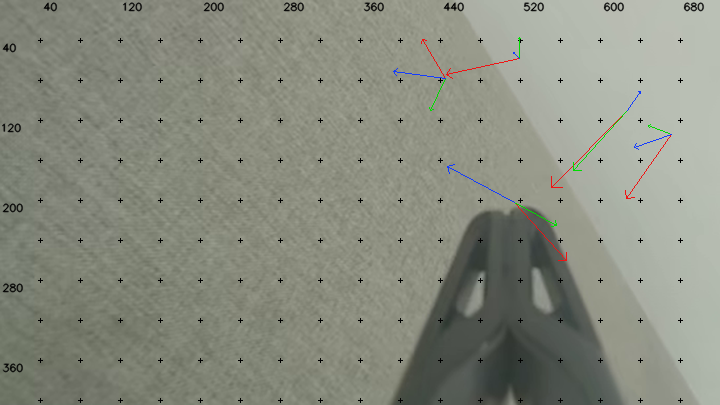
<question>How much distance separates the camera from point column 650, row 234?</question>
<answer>27.5 inches</answer>
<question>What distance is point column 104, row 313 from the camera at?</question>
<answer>7.0 inches</answer>
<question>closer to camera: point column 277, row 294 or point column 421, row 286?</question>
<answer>point column 277, row 294</answer>
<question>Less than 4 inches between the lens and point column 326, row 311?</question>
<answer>nope</answer>
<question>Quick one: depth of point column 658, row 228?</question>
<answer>27.2 inches</answer>
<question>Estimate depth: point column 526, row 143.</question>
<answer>16.9 inches</answer>
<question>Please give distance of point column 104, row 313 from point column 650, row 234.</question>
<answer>25.6 inches</answer>
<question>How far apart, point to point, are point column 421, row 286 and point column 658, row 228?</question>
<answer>20.6 inches</answer>
